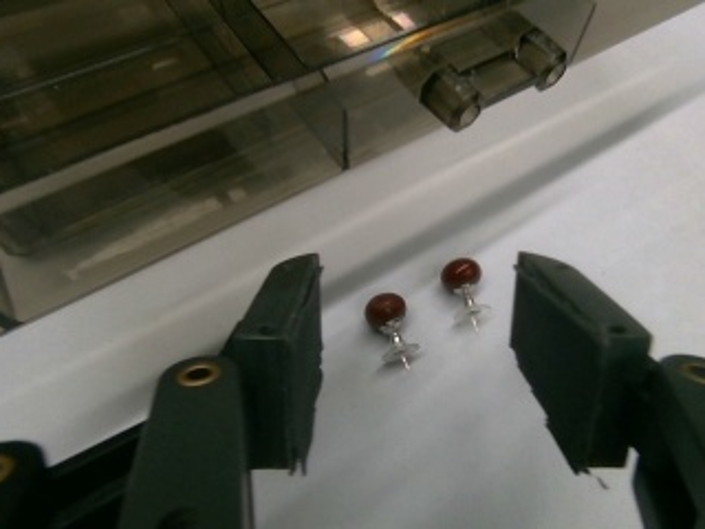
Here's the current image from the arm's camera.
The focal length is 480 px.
Query: Let me know the depth of the surface at (27, 366).
[a] 18.2 centimeters
[b] 6.3 centimeters
[c] 12.8 centimeters
[d] 9.0 centimeters
Result: c
Query: is the surface at (382, 413) behind the surface at (155, 499) depth-wise
[a] No
[b] Yes
Result: b
Query: If you measured from the camera, would the surface at (296, 501) or the surface at (613, 278) be closer?
[a] the surface at (613, 278)
[b] the surface at (296, 501)
Result: b
Query: Farther one, the surface at (29, 316) or the surface at (435, 355)?
[a] the surface at (435, 355)
[b] the surface at (29, 316)
Result: a
